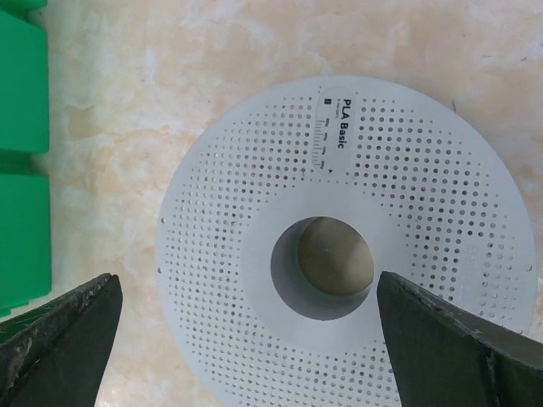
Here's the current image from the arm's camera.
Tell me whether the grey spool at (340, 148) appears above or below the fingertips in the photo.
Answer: above
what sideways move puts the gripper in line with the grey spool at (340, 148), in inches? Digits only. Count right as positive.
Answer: +1.8
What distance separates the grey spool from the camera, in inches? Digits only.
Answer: 8.7
